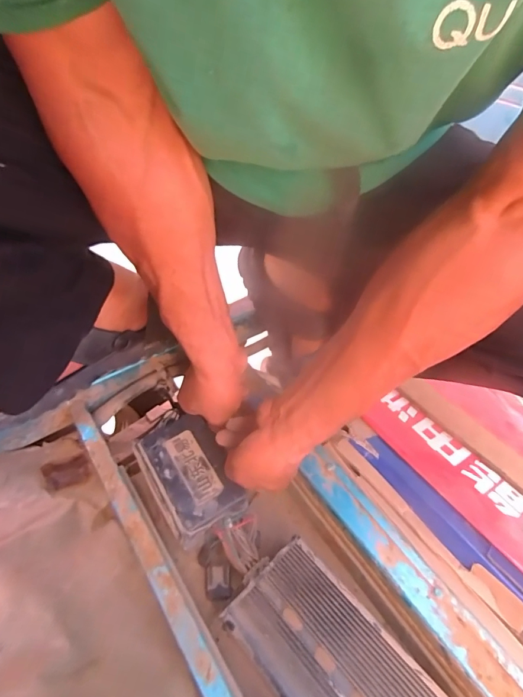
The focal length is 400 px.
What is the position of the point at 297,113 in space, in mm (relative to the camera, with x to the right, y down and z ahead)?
(18, -121, 207)

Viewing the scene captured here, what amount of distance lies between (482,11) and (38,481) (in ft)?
1.889

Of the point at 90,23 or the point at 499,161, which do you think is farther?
the point at 499,161

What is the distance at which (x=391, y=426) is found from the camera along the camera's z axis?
0.550m

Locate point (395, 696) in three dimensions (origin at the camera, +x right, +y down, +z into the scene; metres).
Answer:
(0.111, 0.287, 0.332)

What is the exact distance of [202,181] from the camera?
1.015ft

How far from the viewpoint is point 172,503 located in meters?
0.418

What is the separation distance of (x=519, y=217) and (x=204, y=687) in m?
0.416

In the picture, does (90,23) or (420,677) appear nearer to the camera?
(90,23)

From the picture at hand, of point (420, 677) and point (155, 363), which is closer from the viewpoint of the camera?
point (420, 677)

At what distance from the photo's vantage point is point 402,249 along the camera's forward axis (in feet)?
0.991

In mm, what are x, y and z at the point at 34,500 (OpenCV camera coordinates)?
(-270, 180, 477)

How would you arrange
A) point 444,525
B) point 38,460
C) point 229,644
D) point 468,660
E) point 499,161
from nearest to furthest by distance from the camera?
1. point 499,161
2. point 468,660
3. point 229,644
4. point 444,525
5. point 38,460

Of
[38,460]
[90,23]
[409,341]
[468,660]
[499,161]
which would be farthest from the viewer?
[38,460]

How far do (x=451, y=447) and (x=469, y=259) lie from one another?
34.5 cm

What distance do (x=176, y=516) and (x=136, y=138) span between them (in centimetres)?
34.2

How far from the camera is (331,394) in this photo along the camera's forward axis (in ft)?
1.097

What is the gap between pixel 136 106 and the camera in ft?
0.835

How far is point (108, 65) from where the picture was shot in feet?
0.774

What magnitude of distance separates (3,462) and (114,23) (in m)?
0.481

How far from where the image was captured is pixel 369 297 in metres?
0.322

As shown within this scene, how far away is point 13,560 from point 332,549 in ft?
1.065

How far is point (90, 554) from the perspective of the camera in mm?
444
